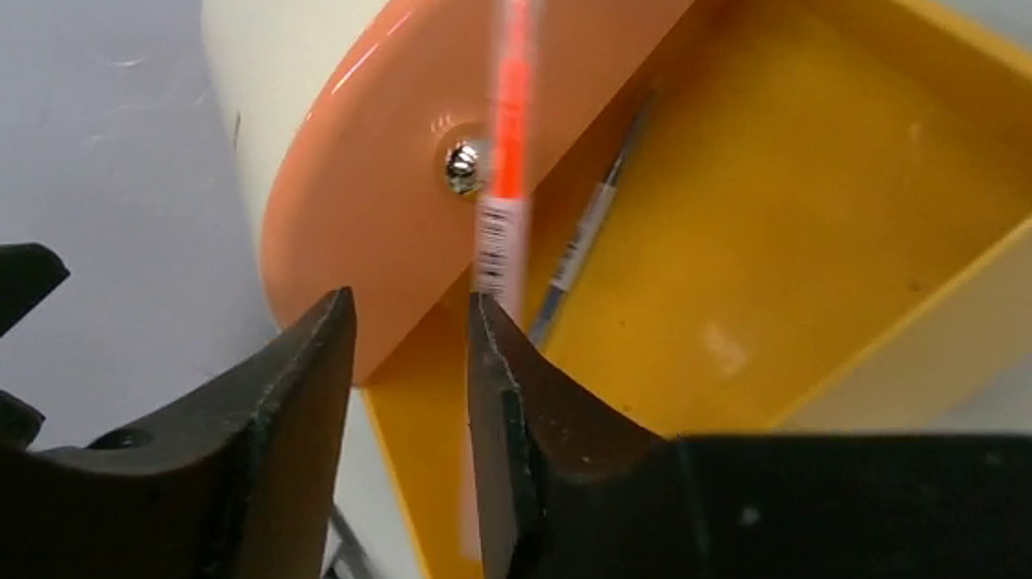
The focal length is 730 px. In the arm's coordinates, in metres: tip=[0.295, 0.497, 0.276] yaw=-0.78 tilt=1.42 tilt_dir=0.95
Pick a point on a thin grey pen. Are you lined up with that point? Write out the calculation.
Thin grey pen: pixel (589, 222)
Spot straight below the gripper: (755, 419)
Gap right in the picture ≈ -0.051 m
Gap up in the picture ≈ 0.089 m
Picture right, in the arm's axes = (cos(yaw), sin(yaw)) = (cos(-0.78), sin(-0.78)) = (0.711, -0.703)
Picture up, in the arm's axes = (-sin(yaw), cos(yaw)) = (0.703, 0.711)
Move = gap right * picture right + gap up * picture up = -0.051 * (0.711, -0.703) + 0.089 * (0.703, 0.711) = (0.026, 0.099) m
New position = tip + move = (0.295, 0.497) + (0.026, 0.099) = (0.321, 0.596) m
Length of the move = sqrt(0.026^2 + 0.099^2) = 0.102 m
Lined up (within 0.02 m)? 0.102 >= 0.02, so no
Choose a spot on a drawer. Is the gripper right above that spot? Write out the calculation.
Drawer: pixel (810, 202)
Spot straight below the gripper: (755, 419)
Gap right in the picture ≈ 0.035 m
Gap up in the picture ≈ 0.068 m
Picture right, in the arm's axes = (cos(yaw), sin(yaw)) = (cos(-0.78), sin(-0.78)) = (0.711, -0.703)
Picture up, in the arm's axes = (-sin(yaw), cos(yaw)) = (0.703, 0.711)
Move = gap right * picture right + gap up * picture up = 0.035 * (0.711, -0.703) + 0.068 * (0.703, 0.711) = (0.073, 0.024) m
New position = tip + move = (0.295, 0.497) + (0.073, 0.024) = (0.368, 0.521) m
Length of the move = sqrt(0.073^2 + 0.024^2) = 0.077 m
Lined up (within 0.02 m)? 0.077 >= 0.02, so no
